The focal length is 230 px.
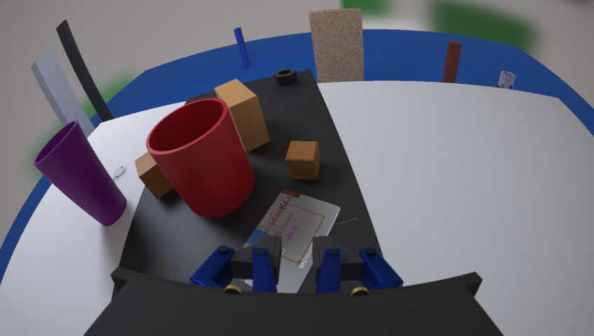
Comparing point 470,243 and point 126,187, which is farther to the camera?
point 126,187

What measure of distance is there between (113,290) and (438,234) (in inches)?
11.06

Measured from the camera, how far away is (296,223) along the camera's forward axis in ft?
0.582

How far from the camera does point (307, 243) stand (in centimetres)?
16.4

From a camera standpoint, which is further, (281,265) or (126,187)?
(126,187)

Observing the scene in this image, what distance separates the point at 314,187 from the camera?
0.201 metres

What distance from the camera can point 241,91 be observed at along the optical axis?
0.230 metres

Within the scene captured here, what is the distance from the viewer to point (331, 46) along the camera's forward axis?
4.556 feet

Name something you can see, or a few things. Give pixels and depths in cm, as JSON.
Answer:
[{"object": "cube", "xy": [303, 159], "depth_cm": 19.2}, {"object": "block", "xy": [152, 176], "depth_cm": 20.5}, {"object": "cup", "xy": [81, 174], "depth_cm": 15.6}, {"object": "box", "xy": [244, 113], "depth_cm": 22.0}, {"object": "nut", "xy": [286, 78], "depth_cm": 34.3}, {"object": "card", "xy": [295, 233], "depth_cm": 17.1}]

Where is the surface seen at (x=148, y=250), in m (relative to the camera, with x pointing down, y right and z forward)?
(0.076, -0.137, 0.176)

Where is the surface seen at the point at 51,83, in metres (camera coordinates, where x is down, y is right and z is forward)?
(-0.753, -2.190, 1.151)

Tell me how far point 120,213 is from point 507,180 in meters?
0.411

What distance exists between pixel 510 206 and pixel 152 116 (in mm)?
536

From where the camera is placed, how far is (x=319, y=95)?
12.37 inches

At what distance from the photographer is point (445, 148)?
20.9 centimetres

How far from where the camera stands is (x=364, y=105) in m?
0.282

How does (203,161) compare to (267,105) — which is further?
(267,105)

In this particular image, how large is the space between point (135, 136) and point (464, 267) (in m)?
0.468
